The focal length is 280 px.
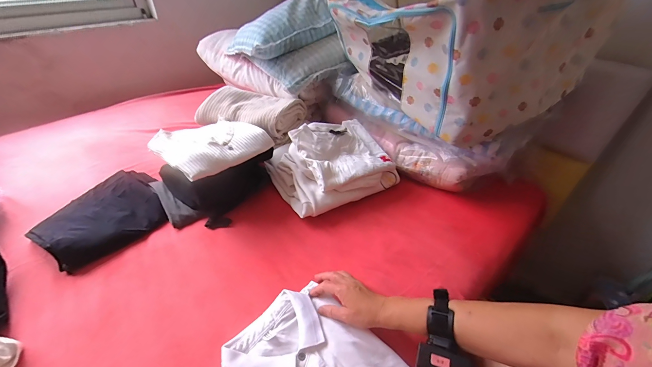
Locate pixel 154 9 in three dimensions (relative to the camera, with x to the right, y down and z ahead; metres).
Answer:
(-0.748, -0.759, 1.208)

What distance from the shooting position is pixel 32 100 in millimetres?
1052

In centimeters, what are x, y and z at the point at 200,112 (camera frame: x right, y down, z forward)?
(-37.8, -21.5, 83.3)

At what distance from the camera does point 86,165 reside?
2.669 ft

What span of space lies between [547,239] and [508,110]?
0.695 metres

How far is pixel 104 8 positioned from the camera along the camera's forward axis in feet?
3.615

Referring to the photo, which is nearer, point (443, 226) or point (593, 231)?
point (443, 226)

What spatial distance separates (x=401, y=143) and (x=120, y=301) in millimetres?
763

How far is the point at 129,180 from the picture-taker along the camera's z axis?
27.58 inches

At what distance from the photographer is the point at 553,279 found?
1084 millimetres

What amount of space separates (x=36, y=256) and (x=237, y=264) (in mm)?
408

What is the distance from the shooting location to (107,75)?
1196mm

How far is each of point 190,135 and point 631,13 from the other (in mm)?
1079

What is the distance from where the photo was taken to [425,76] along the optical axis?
2.066ft

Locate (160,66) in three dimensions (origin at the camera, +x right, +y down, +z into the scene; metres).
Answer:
(-0.814, -0.577, 1.361)

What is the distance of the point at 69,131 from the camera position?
93.8cm

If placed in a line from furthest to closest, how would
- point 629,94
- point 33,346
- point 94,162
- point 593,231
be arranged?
point 593,231
point 94,162
point 629,94
point 33,346

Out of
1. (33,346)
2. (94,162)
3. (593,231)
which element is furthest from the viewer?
(593,231)

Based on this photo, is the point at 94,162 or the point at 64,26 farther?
the point at 64,26

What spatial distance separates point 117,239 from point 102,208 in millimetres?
97

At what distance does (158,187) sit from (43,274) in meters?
0.265

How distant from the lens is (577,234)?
0.999 m

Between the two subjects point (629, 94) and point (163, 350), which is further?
point (629, 94)
